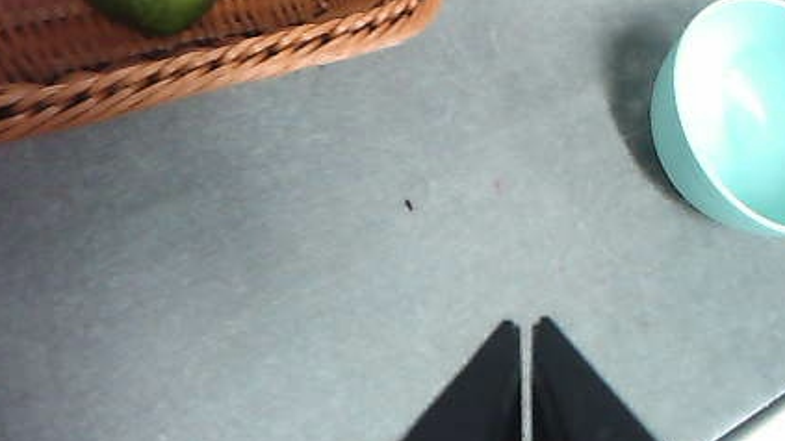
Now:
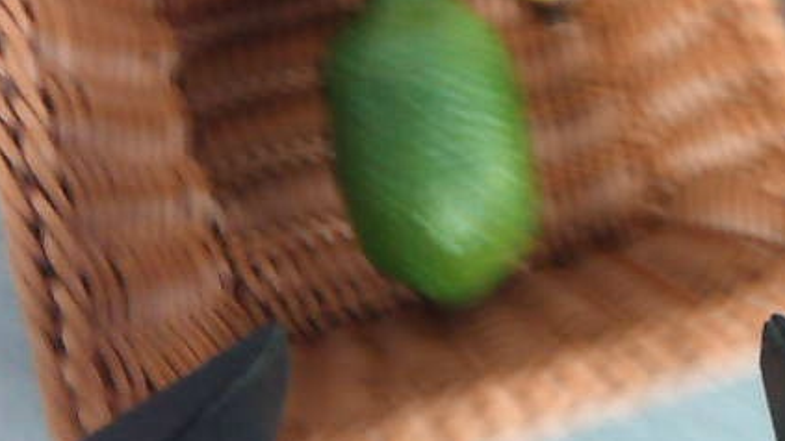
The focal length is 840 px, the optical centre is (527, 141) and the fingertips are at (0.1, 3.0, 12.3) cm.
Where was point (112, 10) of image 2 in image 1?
out of view
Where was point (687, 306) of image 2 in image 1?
[331, 20]
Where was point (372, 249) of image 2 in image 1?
out of view
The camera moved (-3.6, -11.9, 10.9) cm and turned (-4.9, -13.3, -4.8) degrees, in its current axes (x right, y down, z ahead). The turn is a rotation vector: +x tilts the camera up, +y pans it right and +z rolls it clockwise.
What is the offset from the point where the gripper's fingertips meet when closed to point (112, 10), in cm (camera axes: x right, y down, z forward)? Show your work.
In image 1: out of view, so can't triangulate
Depth by eye ≈ 22.6 cm
Right of the camera = (x − centre x) × depth ÷ focal length = (112 − 527) × 22.6 ÷ 840 = -11.2 cm
Down from the camera = (y − centre y) × depth ÷ focal length = (10 − 141) × 22.6 ÷ 840 = -3.5 cm
From the fingertips = (right, down, depth) − fingertips = (-11.2, -3.5, 22.6) − (0.1, 3.0, 12.3) = (-11.3, -6.5, 10.3) cm
Is that point where the fingertips would close? no
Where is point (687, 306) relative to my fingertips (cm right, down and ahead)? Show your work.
In image 1: (331, 20)
Lens distortion: small
Corrected for the turn = (331, 20) rotated by (4.9, 13.3, 4.8) degrees = (541, -58)
Disparity in y = -58 − 306 = -364 px
Pixels from centre = -58 − 141 = -199 px
Depth = (focal length × move down − pixels from centre × move ahead) ÷ disparity = (840 × (-11.9) − (-199) × 10.9) ÷ (-364) = (-9996 − (-2169.1)) ÷ (-364) = -7826.9 ÷ (-364) = 21.5 cm
Right of the camera = (x − centre x) × depth ÷ focal length = (687 − 527) × 21.5 ÷ 840 = 4.1 cm
Down from the camera = (y − centre y) × depth ÷ focal length = (306 − 141) × 21.5 ÷ 840 = 4.2 cm
From the fingertips = (right, down, depth) − fingertips = (4.1, 4.2, 21.5) − (0.1, 3.0, 12.3) = (4.0, 1.2, 9.2) cm
Is that point where the fingertips would close? no
